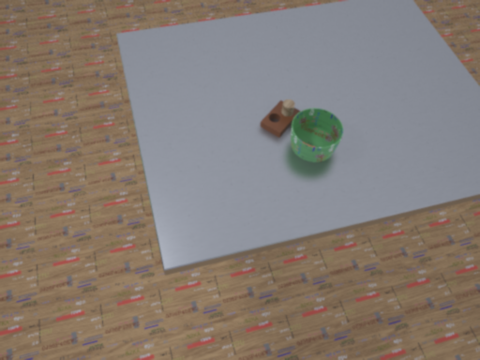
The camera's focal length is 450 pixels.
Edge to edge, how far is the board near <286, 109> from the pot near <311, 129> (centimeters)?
1.8
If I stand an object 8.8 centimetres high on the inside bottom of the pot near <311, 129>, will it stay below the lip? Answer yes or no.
no
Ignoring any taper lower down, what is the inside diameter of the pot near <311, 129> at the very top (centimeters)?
11.3
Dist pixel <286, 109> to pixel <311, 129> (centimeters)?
8.1
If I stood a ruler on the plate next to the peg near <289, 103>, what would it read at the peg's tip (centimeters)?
3.0
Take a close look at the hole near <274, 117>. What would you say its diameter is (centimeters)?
2.9
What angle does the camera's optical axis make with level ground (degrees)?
57
